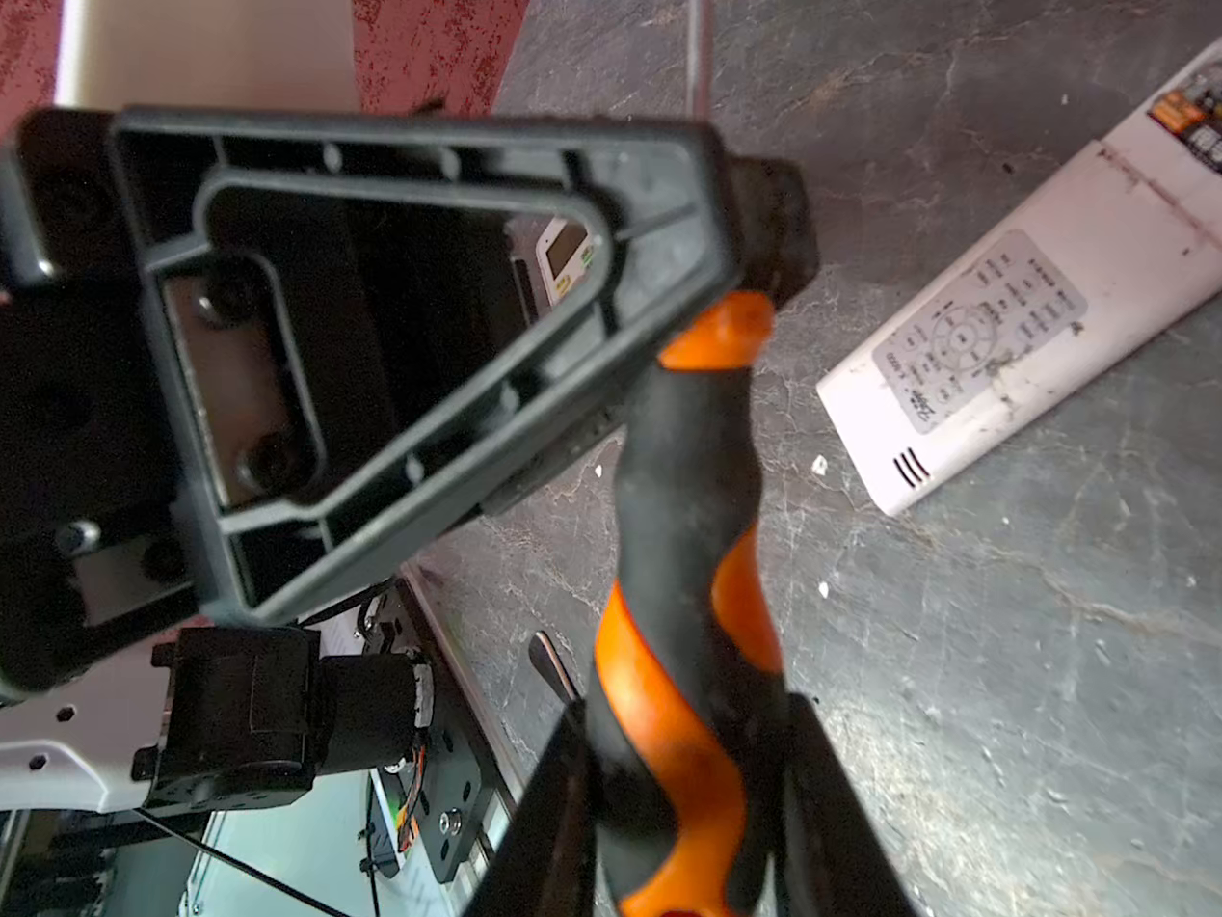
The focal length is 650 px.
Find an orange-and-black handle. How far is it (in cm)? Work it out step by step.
Position in the image: (687, 702)
Endpoints: (600, 625), (773, 625)
Size in the image = 773 - 600 = 173 px
True size: about 2.1 cm
Depth = focal length * true size / size in the image = 650 * 2.1 / 173 = 7.9 cm
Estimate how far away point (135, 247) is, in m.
0.083
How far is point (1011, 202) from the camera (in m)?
0.226
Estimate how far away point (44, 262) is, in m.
0.079
